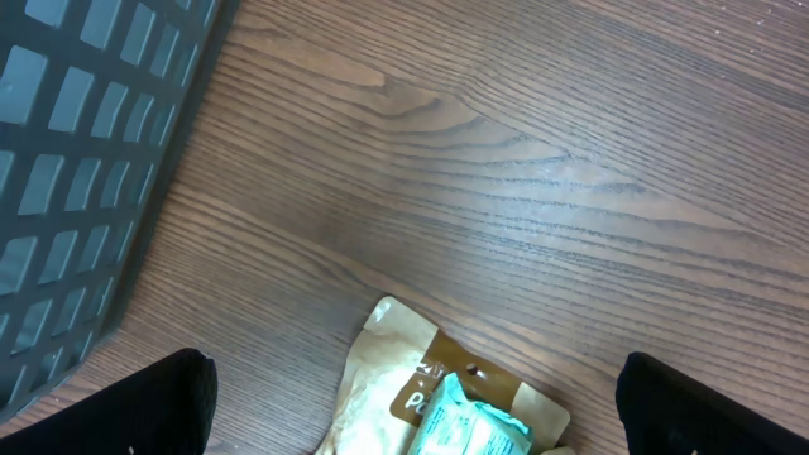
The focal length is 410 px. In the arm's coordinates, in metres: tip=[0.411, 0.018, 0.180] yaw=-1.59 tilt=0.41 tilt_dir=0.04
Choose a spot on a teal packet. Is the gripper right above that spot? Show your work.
Teal packet: pixel (468, 429)
Where the gripper would land: (413, 266)
Gap right in the image ~ 0.034 m
Gap up in the image ~ -0.094 m
Image right, in the arm's axes = (cos(yaw), sin(yaw)) = (cos(-1.59), sin(-1.59)) = (-0.019, -1.000)
Image up, in the arm's axes = (-sin(yaw), cos(yaw)) = (1.000, -0.019)
Move = gap right * image right + gap up * image up = 0.034 * (-0.019, -1.000) + (-0.094) * (1.000, -0.019) = (-0.095, -0.032) m
New position = tip + move = (0.411, 0.018) + (-0.095, -0.032) = (0.316, -0.014) m
Distance to move = sqrt((-0.095)**2 + (-0.032)**2) = 0.100 m
Lined up (within 0.02 m)? 0.100 >= 0.02, so no
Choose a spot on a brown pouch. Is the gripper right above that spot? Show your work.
Brown pouch: pixel (406, 354)
Where the gripper would land: (413, 266)
Gap right in the image ~ -0.004 m
Gap up in the image ~ -0.055 m
Image right, in the arm's axes = (cos(yaw), sin(yaw)) = (cos(-1.59), sin(-1.59)) = (-0.019, -1.000)
Image up, in the arm's axes = (-sin(yaw), cos(yaw)) = (1.000, -0.019)
Move = gap right * image right + gap up * image up = -0.004 * (-0.019, -1.000) + (-0.055) * (1.000, -0.019) = (-0.055, 0.005) m
New position = tip + move = (0.411, 0.018) + (-0.055, 0.005) = (0.356, 0.023) m
Distance to move = sqrt((-0.055)**2 + 0.005**2) = 0.055 m
Lined up (within 0.02 m)? 0.055 >= 0.02, so no
